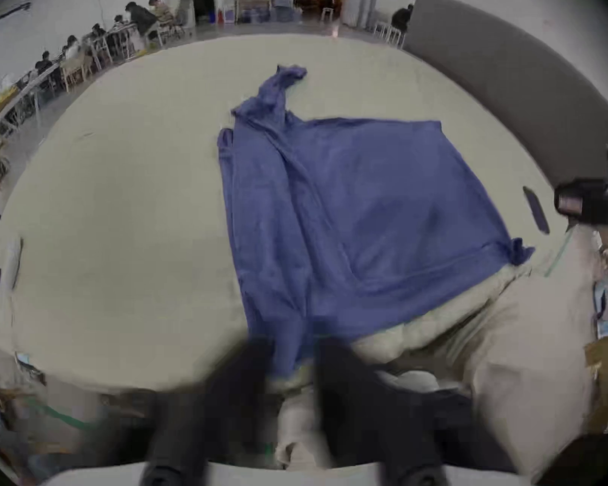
<question>Quick one: the spot at (363, 267) or the spot at (346, 83), which is farther out from the camera?
[a] the spot at (363, 267) [b] the spot at (346, 83)</question>
<answer>b</answer>
<question>What's nearer the camera in this picture, the spot at (137, 94) or the spot at (363, 284)?
[a] the spot at (137, 94) [b] the spot at (363, 284)</question>
<answer>b</answer>
<question>Distance from the spot at (330, 197) to the spot at (165, 103)?
[a] 51.5 centimetres [b] 35.3 centimetres</question>
<answer>a</answer>
<question>The spot at (330, 197) is how far from the camera?
[a] 15.9 centimetres [b] 58.6 centimetres [c] 30.5 centimetres [d] 112.5 centimetres</question>
<answer>c</answer>
<question>Given the spot at (195, 210) and the spot at (165, 103), return the one closer to the camera.
[a] the spot at (195, 210) [b] the spot at (165, 103)</question>
<answer>a</answer>
<question>What's the 3D distance the spot at (346, 83) to the spot at (137, 94)?
[a] 68.3 centimetres [b] 42.8 centimetres</question>
<answer>a</answer>
<question>Estimate the true distance between the spot at (363, 267) and the spot at (363, 284).
[a] 2.9 centimetres [b] 1.8 centimetres</question>
<answer>b</answer>
